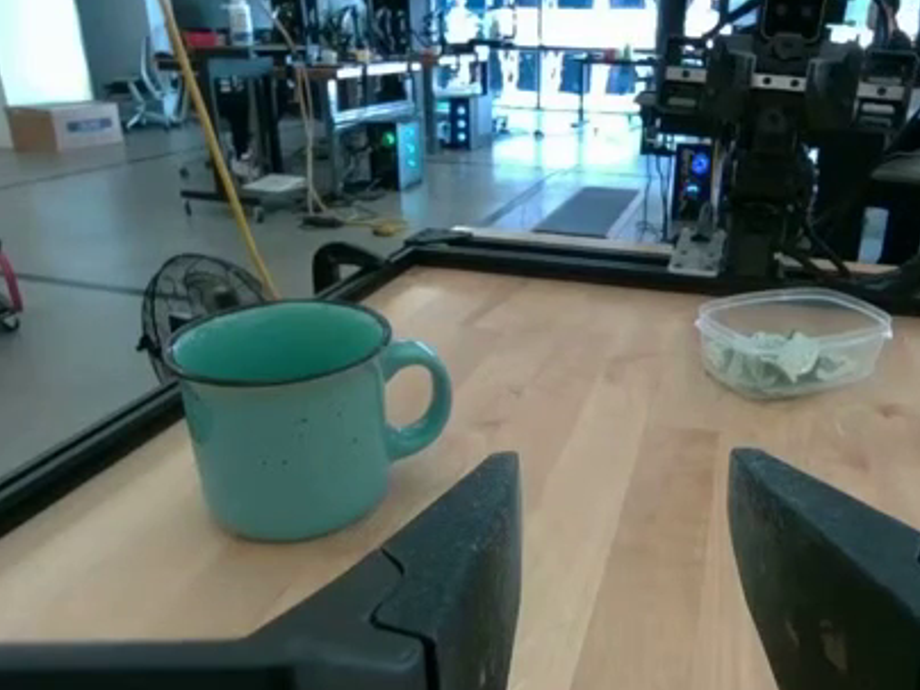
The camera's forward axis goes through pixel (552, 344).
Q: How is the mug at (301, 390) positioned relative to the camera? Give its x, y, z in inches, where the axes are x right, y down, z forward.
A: [-4.5, 0.9, 13.4]
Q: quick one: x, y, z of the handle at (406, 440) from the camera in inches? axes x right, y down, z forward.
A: [-3.3, 2.2, 16.7]
